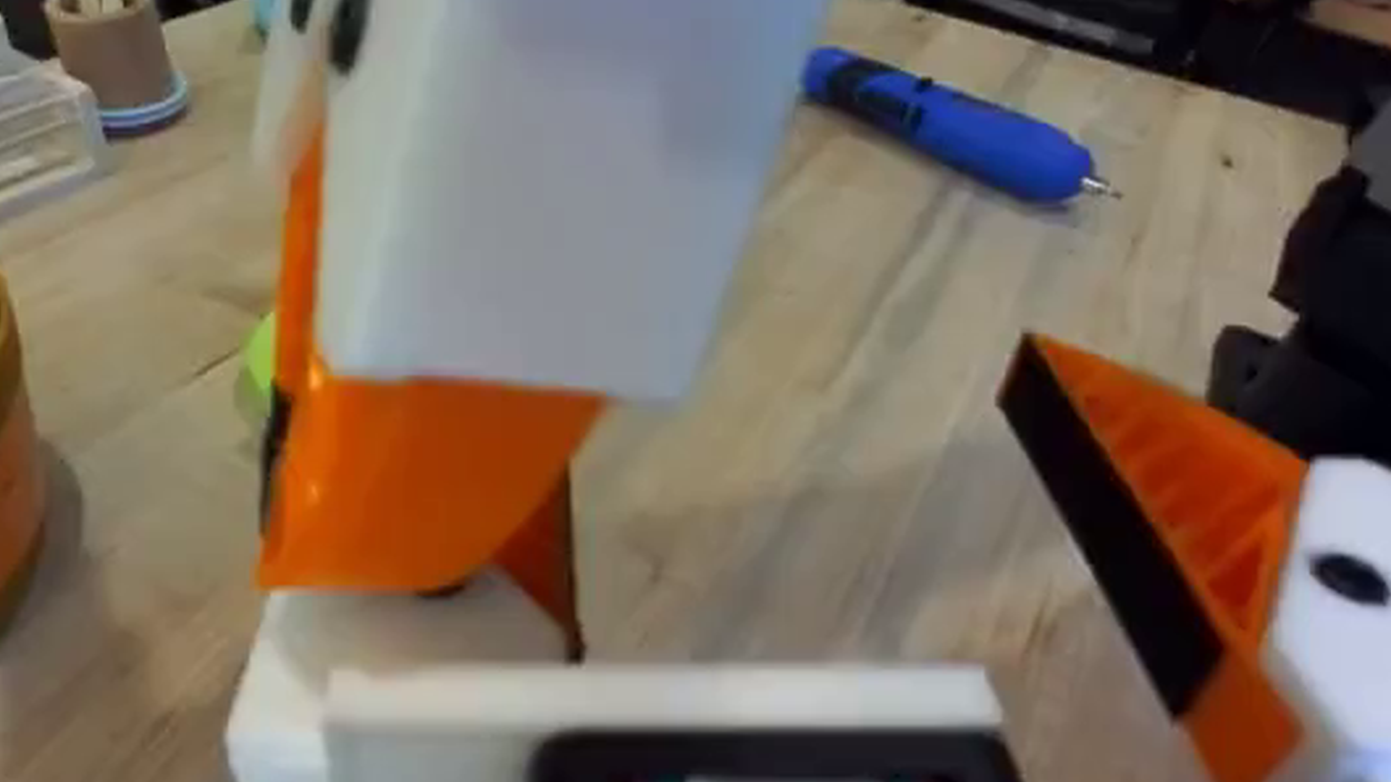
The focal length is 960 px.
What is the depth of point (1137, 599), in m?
0.104
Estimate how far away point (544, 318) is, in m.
0.090
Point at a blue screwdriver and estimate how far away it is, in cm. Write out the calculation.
Pixel: (988, 140)
Endpoints: (950, 163), (975, 97)
Size in the image = √((975 - 950)² + (163 - 97)²) = 71 px
Actual size ≈ 4.3 cm
Depth = focal length × actual size / size in the image = 960 × 4.3 / 71 = 58.1 cm
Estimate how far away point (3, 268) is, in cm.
45.4
